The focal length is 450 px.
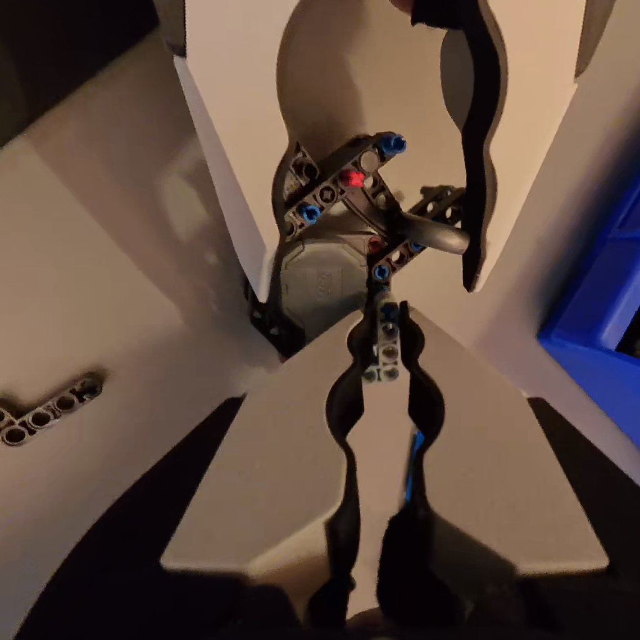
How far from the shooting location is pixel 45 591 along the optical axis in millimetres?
64

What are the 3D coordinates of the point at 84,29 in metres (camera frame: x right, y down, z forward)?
(-0.063, -0.080, 0.146)

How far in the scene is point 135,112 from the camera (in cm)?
16.3

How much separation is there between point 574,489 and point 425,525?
25 mm

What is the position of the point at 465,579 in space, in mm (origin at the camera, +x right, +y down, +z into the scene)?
(23, 41, 65)

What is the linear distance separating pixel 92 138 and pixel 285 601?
152 mm

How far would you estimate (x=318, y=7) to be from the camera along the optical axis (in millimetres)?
180

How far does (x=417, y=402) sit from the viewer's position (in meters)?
0.104

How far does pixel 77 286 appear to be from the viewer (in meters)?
0.162

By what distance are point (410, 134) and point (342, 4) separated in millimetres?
52

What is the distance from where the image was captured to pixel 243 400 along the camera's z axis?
0.313ft

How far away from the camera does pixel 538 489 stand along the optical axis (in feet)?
0.223

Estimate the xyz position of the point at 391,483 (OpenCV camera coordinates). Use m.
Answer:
(0.037, 0.081, 0.212)

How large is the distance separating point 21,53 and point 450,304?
17.2 centimetres

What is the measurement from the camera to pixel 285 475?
0.077 m

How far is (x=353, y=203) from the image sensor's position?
15.4cm
